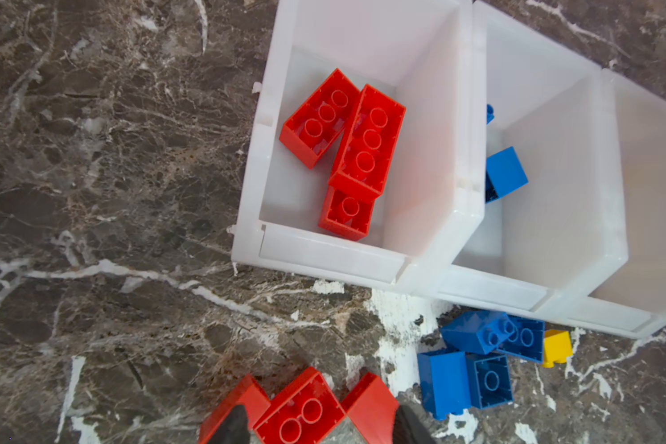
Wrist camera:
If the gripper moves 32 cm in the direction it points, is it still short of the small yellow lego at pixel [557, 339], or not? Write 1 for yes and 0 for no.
0
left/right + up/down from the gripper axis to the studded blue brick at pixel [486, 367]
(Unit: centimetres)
right by 13.4 cm; down by 9.5 cm
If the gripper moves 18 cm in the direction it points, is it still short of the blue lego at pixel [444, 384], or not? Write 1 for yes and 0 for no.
0
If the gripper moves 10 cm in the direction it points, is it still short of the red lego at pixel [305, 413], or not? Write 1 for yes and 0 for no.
0
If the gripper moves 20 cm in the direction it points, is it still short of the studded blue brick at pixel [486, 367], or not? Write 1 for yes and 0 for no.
0
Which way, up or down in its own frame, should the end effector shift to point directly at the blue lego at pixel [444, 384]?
down
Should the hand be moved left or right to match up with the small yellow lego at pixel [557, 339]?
right
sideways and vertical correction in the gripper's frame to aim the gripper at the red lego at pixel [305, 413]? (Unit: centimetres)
left by 0.7 cm; down by 7.7 cm
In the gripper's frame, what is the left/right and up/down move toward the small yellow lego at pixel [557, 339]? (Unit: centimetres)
right by 20.7 cm; down by 9.2 cm
